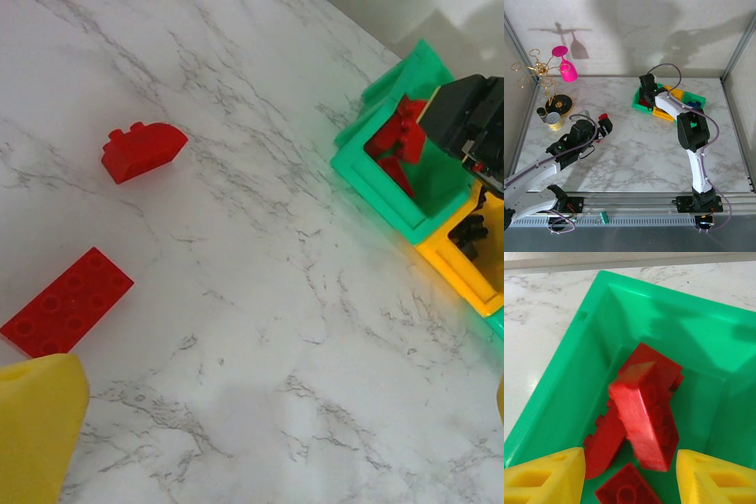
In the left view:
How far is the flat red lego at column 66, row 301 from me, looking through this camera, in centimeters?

21.7 cm

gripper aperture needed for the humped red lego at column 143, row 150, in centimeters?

3.2 cm

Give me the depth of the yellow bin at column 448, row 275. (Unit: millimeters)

415 mm

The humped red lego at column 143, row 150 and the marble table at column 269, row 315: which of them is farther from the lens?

The marble table

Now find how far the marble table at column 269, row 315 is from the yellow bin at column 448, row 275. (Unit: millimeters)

205 mm

